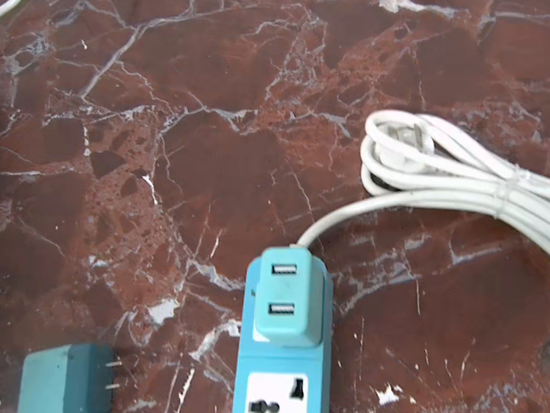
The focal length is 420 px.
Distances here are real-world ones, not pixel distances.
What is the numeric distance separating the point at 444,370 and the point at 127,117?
1.004 ft

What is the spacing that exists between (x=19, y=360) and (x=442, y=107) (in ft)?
1.128

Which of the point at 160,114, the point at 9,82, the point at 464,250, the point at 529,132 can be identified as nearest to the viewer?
the point at 464,250

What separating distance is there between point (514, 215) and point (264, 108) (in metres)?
0.201

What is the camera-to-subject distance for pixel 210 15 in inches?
15.79

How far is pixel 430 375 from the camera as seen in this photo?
9.32 inches

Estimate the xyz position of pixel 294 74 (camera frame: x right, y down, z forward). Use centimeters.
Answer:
(1.8, -10.0, 35.2)

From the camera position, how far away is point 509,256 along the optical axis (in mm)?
251

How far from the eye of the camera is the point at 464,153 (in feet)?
0.838

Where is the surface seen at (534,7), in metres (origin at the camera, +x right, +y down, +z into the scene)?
(0.208, -0.148, 0.320)

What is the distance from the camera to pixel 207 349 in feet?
0.917

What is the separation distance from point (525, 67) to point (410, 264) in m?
0.170

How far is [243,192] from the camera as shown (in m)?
0.319

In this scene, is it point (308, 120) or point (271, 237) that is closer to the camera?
point (271, 237)

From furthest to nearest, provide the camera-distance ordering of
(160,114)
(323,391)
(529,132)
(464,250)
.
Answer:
(160,114), (529,132), (464,250), (323,391)

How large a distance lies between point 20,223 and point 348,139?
261mm

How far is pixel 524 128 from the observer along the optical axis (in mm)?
283

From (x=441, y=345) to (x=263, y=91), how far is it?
22.7cm

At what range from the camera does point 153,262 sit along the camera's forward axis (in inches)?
12.39

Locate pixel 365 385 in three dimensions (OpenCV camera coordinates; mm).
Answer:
(56, 101, 244)

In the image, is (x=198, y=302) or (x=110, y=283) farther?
(x=110, y=283)

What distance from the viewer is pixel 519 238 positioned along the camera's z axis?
0.254m

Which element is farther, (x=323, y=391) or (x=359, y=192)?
(x=359, y=192)
